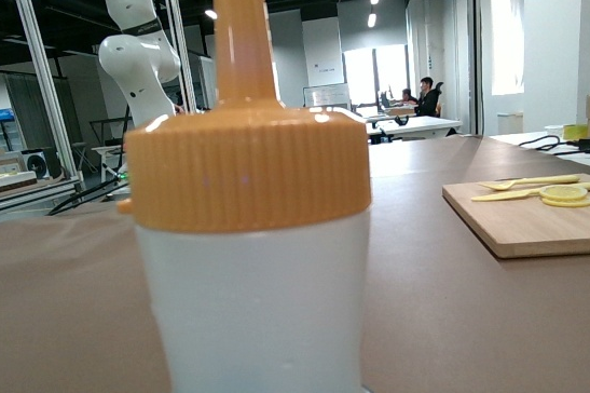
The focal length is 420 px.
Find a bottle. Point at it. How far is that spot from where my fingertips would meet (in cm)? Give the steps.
Where the fingertips would meet: at (292, 374), depth ≈ 16.4 cm
Bottle: at (248, 206), depth ≈ 6.8 cm
Ahead = object depth − fingertip depth = 6.8 − 16.4 = -9.6 cm
Right of the fingertips ≈ -0.1 cm
Down from the fingertips ≈ -6.2 cm
Total distance = √(ahead² + right² + down²) = √((-9.6)² + (-0.1)² + (-6.2)²) = 11.4 cm
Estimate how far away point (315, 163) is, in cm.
7.0
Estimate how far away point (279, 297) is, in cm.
7.2
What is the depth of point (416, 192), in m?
0.769
